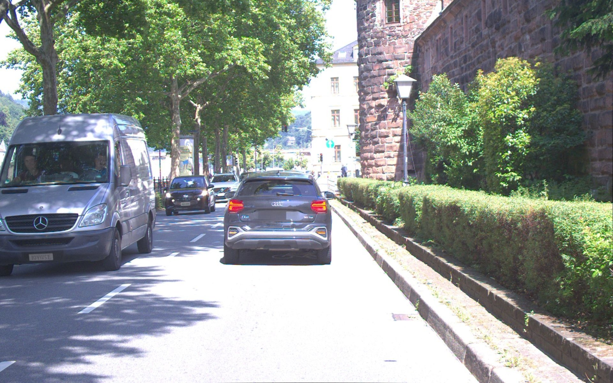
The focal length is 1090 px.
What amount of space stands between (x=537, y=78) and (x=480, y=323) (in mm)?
20949

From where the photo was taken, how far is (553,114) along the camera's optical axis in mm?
29372

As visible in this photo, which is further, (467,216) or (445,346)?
(467,216)

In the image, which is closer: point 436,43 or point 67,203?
point 67,203

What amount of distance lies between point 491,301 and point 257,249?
7.45 m

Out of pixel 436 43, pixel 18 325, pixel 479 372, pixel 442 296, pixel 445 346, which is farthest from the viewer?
pixel 436 43

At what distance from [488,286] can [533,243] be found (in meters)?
1.20

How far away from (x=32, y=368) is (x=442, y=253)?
7.97 meters

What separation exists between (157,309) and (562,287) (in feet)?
16.5

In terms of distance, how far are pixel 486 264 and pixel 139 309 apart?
13.7 feet

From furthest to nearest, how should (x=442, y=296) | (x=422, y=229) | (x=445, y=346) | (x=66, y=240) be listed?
1. (x=422, y=229)
2. (x=66, y=240)
3. (x=442, y=296)
4. (x=445, y=346)

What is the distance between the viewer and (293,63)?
65876 mm

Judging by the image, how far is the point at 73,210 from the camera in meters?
16.7

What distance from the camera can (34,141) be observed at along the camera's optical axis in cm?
1830

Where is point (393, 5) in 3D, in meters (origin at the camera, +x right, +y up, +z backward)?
(5.15, 10.46, -63.29)

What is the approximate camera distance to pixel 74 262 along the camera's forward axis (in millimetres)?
16716

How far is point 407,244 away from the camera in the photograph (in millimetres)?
20038

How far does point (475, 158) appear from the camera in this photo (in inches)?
1442

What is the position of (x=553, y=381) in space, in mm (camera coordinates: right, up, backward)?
(1650, -1273, -7238)

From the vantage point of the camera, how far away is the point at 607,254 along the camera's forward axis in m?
7.67

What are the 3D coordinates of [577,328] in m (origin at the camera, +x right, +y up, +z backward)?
(2.05, -1.05, -8.20)

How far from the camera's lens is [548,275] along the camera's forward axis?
30.7ft

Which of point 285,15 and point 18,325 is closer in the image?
point 18,325
